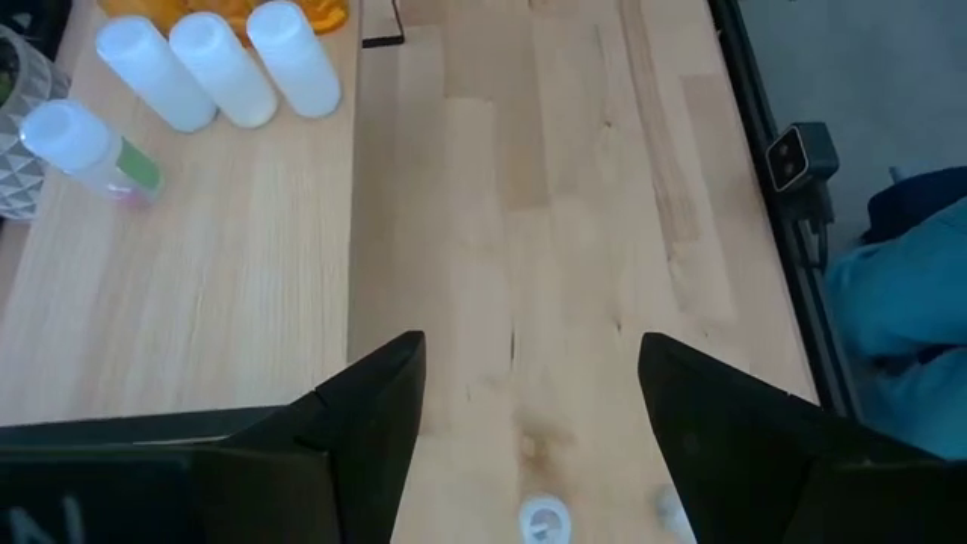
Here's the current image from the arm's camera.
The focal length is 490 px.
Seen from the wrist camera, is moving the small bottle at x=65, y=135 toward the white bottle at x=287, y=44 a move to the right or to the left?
right
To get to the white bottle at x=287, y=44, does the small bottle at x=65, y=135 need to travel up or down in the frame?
up
